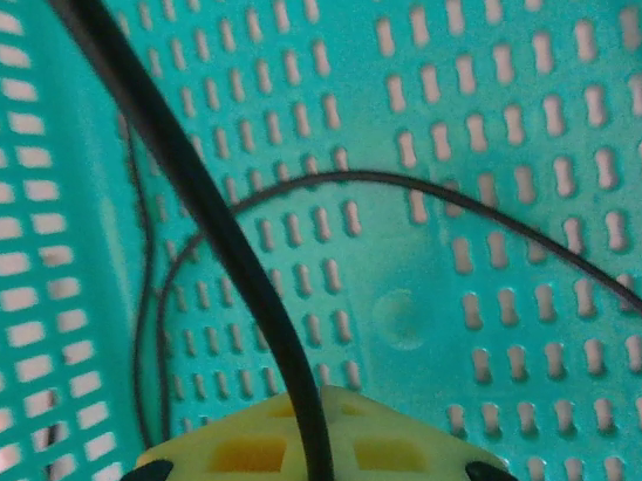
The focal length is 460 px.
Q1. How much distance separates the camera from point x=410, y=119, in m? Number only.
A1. 0.121

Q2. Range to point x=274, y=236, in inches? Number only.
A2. 5.4

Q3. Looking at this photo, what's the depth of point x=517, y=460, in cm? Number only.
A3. 12.2

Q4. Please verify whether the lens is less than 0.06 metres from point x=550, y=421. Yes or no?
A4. no

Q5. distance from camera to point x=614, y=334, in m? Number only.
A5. 0.112

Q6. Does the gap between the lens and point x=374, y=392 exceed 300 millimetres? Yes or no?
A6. no

